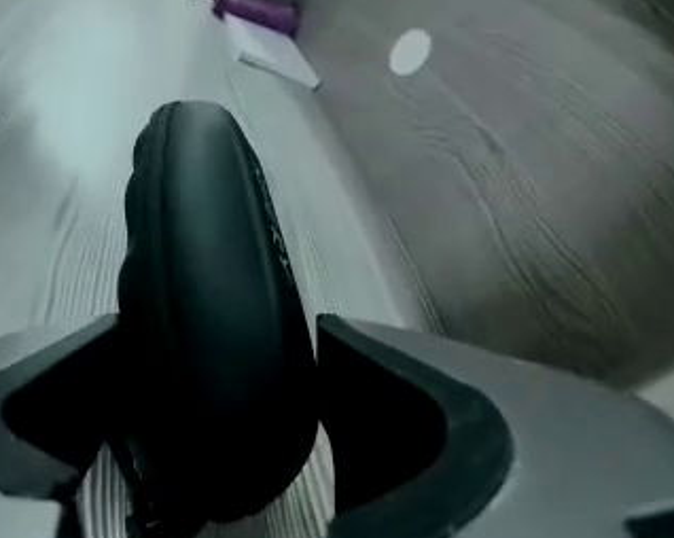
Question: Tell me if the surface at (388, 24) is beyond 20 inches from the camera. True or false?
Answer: false

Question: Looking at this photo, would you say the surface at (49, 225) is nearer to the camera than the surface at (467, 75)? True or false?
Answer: true

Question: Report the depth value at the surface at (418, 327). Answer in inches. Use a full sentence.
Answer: Relative to the camera, the surface at (418, 327) sits at a depth of 9.4 inches.

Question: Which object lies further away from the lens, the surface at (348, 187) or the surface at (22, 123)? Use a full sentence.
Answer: Out of the surface at (348, 187) and the surface at (22, 123), the one further from the camera is the surface at (348, 187).

